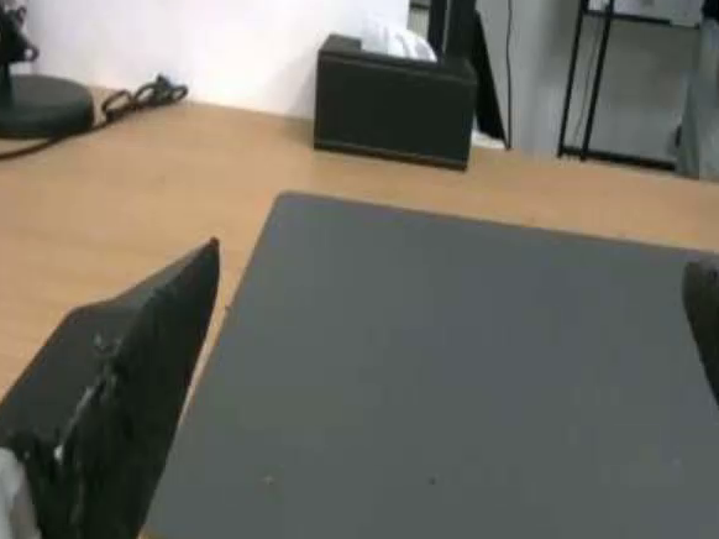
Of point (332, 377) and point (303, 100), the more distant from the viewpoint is point (303, 100).
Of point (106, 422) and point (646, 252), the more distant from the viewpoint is point (646, 252).
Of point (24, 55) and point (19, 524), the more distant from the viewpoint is point (24, 55).
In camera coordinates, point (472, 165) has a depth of 791 mm.
